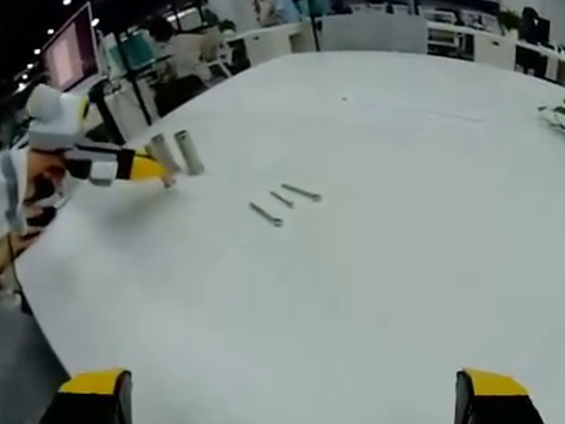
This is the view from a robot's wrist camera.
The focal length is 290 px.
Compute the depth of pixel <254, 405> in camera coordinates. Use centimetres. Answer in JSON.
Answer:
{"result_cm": 15.4}
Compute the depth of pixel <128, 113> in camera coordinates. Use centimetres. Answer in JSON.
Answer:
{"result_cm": 184.9}
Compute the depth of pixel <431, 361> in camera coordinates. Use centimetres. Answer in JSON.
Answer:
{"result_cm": 15.1}
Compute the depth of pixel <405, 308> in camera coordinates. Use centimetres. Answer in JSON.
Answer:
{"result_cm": 18.7}
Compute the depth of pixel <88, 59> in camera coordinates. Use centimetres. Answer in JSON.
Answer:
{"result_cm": 58.3}
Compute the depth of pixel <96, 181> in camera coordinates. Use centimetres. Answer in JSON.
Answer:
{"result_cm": 28.9}
